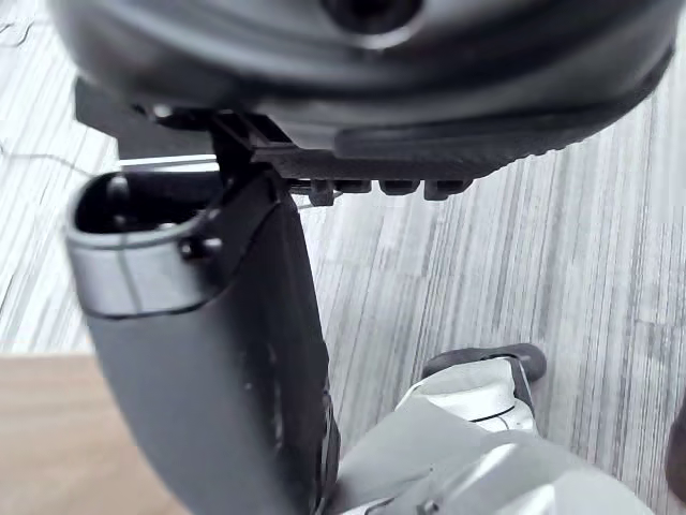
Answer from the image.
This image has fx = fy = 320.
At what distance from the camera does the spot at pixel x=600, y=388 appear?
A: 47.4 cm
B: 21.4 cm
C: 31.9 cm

A: 47.4 cm

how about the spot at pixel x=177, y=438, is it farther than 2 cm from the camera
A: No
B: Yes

B: Yes

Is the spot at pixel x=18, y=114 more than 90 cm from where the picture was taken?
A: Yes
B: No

A: Yes

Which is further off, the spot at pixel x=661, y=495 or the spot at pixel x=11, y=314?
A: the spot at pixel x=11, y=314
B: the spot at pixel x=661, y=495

A: the spot at pixel x=11, y=314

